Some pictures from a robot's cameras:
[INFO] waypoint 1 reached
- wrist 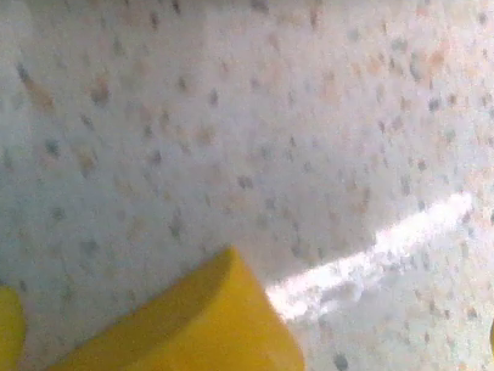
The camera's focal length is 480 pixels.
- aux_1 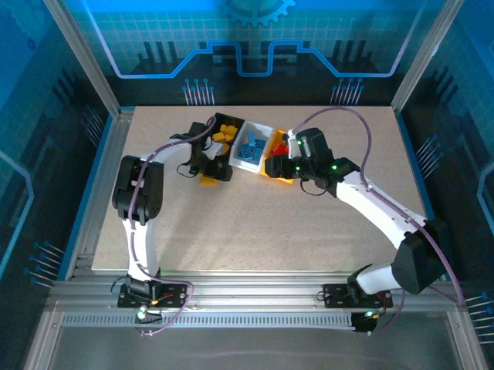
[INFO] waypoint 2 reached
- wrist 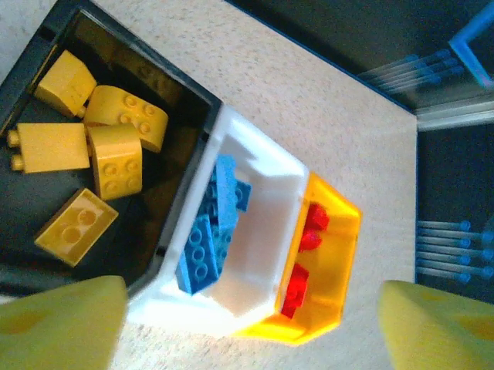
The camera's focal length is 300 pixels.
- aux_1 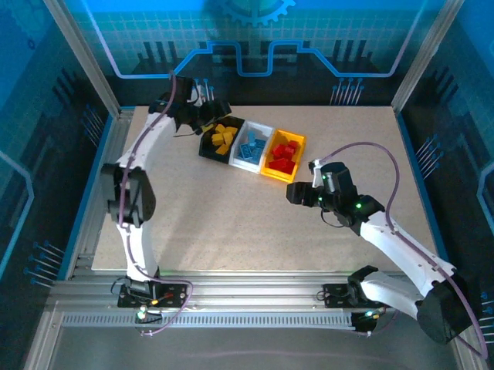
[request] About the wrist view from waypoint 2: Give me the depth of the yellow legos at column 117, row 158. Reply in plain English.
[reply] About 8.4 in.
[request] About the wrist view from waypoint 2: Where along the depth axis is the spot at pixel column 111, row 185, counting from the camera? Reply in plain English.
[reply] I'd estimate 8.7 in.
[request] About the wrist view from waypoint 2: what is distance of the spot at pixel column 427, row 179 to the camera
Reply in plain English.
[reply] The camera is 28.4 in from the spot at pixel column 427, row 179.
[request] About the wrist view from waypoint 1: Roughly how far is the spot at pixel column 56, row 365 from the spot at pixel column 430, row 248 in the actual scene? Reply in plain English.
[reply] That's roughly 3.5 in.
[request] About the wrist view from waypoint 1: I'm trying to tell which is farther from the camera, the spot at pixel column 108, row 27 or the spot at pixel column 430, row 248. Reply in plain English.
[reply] The spot at pixel column 430, row 248 is farther.
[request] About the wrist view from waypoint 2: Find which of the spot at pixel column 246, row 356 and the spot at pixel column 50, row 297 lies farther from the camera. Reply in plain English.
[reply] the spot at pixel column 246, row 356
